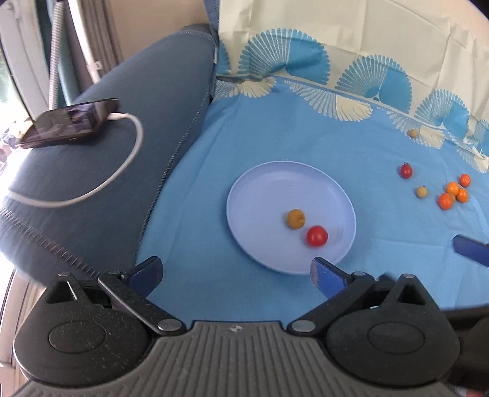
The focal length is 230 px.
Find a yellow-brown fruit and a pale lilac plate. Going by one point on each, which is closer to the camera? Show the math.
Yellow-brown fruit: pixel (295, 218), depth ≈ 30.4 cm
Pale lilac plate: pixel (253, 189), depth ≈ 34.1 cm
Compare the depths: 30.4 < 34.1
Closer to the camera: yellow-brown fruit
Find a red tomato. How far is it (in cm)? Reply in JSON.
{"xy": [317, 236], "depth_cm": 28.6}
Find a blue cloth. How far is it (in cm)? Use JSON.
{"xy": [275, 131], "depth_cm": 44.0}
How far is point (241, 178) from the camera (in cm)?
33.9
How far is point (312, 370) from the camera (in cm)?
4.2
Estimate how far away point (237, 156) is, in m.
0.391
